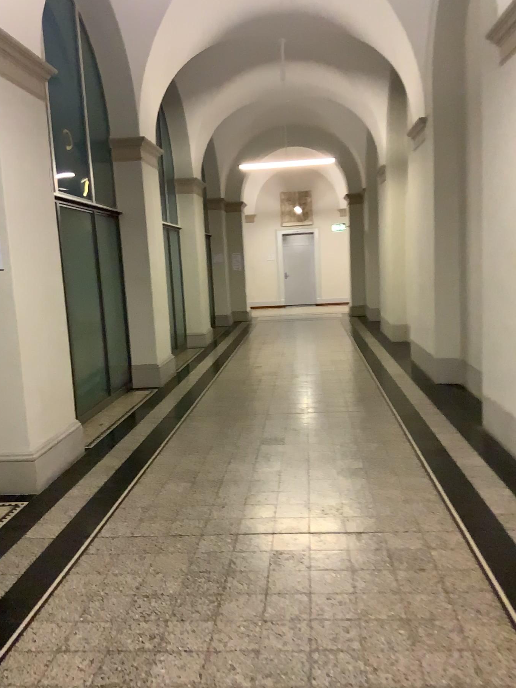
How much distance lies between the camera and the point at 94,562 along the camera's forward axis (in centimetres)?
312

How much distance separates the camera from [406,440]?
15.7ft

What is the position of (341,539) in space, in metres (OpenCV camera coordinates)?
(0.44, 1.04, 3.22)

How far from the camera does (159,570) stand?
9.84 ft

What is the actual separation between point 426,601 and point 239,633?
2.68 feet

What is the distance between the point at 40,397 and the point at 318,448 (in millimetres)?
2123

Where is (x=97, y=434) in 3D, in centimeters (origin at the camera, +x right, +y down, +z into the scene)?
(-131, 73, 492)

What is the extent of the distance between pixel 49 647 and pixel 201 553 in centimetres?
91

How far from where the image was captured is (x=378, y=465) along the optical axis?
428cm

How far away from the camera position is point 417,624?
245cm

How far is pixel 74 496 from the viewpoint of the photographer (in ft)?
13.3

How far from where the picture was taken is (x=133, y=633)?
251 cm

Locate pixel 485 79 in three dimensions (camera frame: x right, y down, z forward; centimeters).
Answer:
(185, -214, 485)

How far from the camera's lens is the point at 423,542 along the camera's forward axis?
10.3 feet

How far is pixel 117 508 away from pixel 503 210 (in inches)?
132

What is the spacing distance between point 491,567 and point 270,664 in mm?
1207

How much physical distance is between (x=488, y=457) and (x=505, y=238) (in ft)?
5.10

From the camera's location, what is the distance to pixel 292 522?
3459 millimetres
